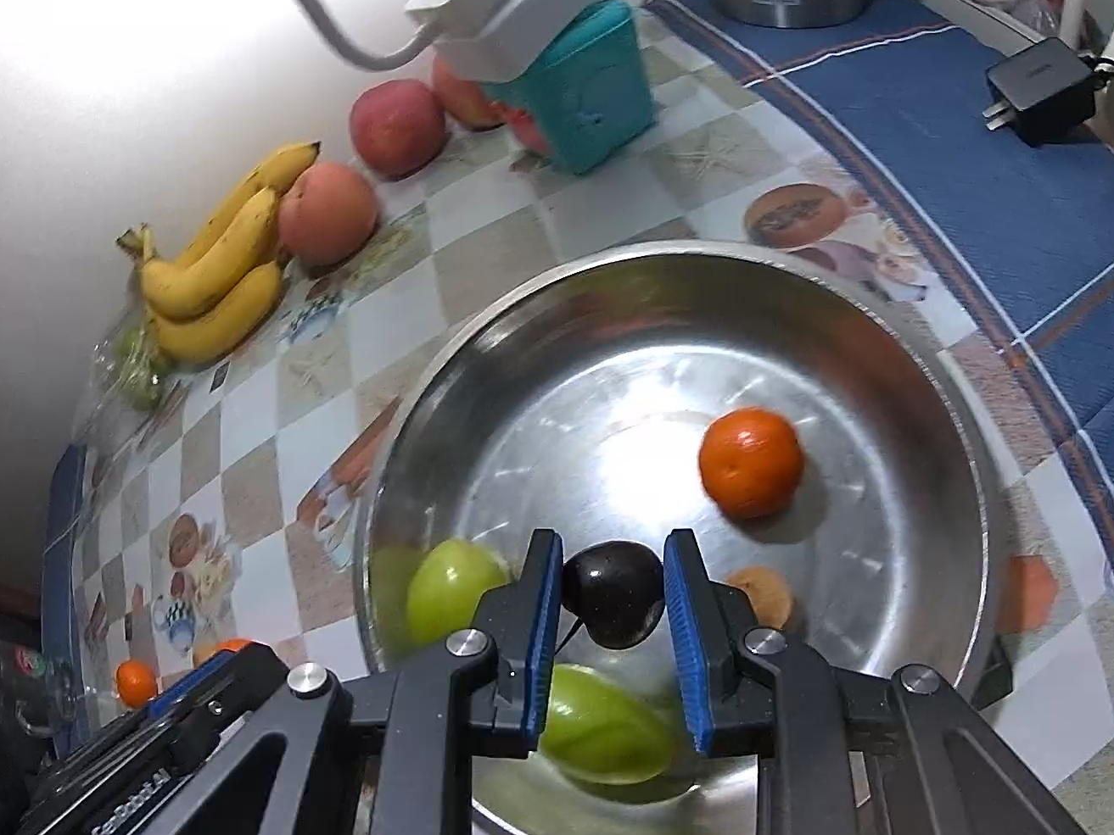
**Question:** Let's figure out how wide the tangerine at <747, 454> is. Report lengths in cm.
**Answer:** Approximately 3.4 cm

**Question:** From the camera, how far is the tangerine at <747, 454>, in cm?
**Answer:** Approximately 15.8 cm

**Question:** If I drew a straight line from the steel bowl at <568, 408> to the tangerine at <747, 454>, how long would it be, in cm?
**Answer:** Approximately 8.7 cm

